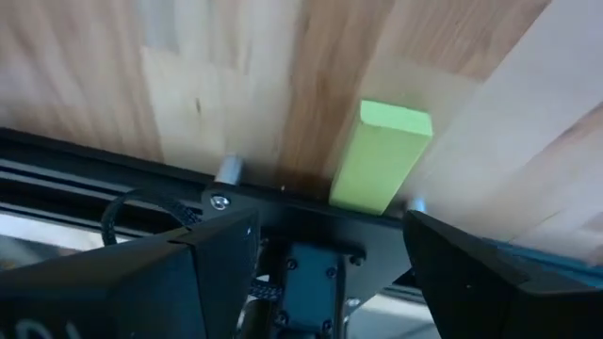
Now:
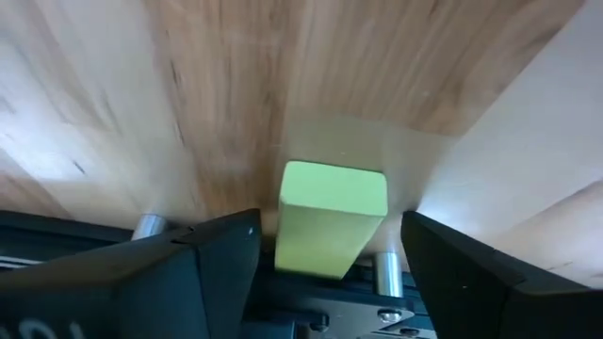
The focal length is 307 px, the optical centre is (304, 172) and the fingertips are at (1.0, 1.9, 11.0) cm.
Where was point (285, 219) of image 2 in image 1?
[354, 143]
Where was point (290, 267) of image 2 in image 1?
[344, 199]
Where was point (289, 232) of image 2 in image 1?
[353, 158]
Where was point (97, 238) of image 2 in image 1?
[185, 179]
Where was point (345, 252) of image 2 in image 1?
[388, 184]
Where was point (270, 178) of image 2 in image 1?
[344, 116]
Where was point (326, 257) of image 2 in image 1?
[373, 189]
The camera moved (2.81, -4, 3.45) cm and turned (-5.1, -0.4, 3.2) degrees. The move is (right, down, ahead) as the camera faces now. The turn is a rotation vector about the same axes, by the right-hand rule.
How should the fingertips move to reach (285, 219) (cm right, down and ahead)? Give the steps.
Match in image 1: (354, 143)
Lens distortion: small
Without the rotation = (354, 143) rotated by (5.1, 0.4, -3.2) degrees = (354, 112)
Disparity in y = 112 − 219 = -107 px
Pixels from centre = 112 − 172 = -60 px
Depth = (focal length × move down − pixels from centre × move ahead) / disparity = (307 × (-4) − (-60) × 3.45) / (-107) = (-1228 − (-207)) / (-107) = -1021 / (-107) = 9.5 cm
Right of the camera = (x − centre x) × depth / focal length = (285 − 304) × 9.5 / 307 = -0.6 cm
Down from the camera = (y − centre y) × depth / focal length = (219 − 172) × 9.5 / 307 = 1.5 cm
Offset = (right, down, depth) − fingertips = (-0.6, 1.5, 9.5) − (1.0, 1.9, 11.0) = (-1.6, -0.4, -1.5) cm
Between the fingers? yes
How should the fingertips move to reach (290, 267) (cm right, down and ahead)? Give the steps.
Match in image 1: (344, 199)
Lens distortion: small
Without the rotation = (344, 199) rotated by (5.1, 0.4, -3.2) degrees = (347, 169)
Disparity in y = 169 − 267 = -98 px
Pixels from centre = 169 − 172 = -3 px
Depth = (focal length × move down − pixels from centre × move ahead) / disparity = (307 × (-4) − (-3) × 3.45) / (-98) = (-1228 − (-10.35)) / (-98) = -1217.65 / (-98) = 12.4 cm
Right of the camera = (x − centre x) × depth / focal length = (290 − 304) × 12.4 / 307 = -0.6 cm
Down from the camera = (y − centre y) × depth / focal length = (267 − 172) × 12.4 / 307 = 3.8 cm
Offset = (right, down, depth) − fingertips = (-0.6, 3.8, 12.4) − (1.0, 1.9, 11.0) = (-1.6, 1.9, 1.4) cm
Between the fingers? no
